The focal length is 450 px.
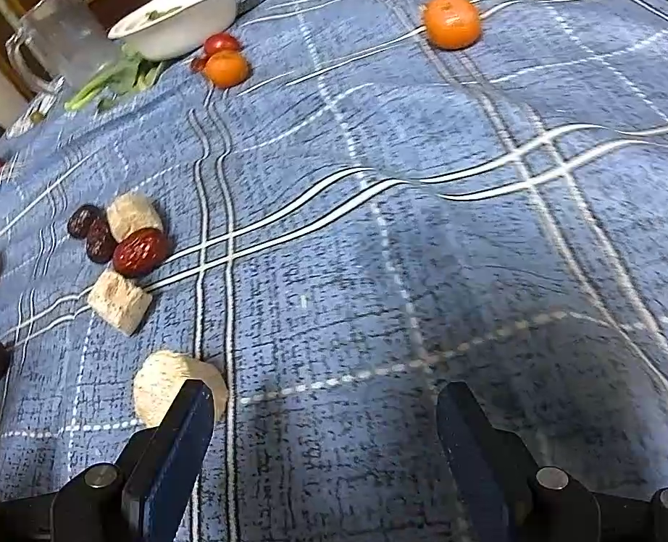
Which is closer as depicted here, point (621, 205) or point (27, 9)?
point (621, 205)

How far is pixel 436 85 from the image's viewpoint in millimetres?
208

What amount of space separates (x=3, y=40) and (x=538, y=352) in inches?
69.66

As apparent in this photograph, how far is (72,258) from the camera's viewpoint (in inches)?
10.16

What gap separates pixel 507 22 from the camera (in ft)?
0.776

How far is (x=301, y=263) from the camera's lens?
0.181 metres

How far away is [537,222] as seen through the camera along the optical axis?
153mm

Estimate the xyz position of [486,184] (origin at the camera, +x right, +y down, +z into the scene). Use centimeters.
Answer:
(6.3, -3.5, 17.3)

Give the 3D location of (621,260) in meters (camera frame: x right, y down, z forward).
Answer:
(0.101, -0.004, 0.132)

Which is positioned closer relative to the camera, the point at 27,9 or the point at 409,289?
the point at 409,289

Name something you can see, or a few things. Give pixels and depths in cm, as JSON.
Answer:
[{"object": "orange", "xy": [451, 21], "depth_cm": 22.5}]

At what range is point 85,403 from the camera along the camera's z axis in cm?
18.0

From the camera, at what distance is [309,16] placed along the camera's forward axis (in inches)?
13.47

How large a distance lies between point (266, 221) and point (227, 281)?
3.4cm

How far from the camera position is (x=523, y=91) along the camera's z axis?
19.8 cm

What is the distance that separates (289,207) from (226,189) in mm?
47

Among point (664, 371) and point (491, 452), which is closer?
point (491, 452)

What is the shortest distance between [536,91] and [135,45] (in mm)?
382
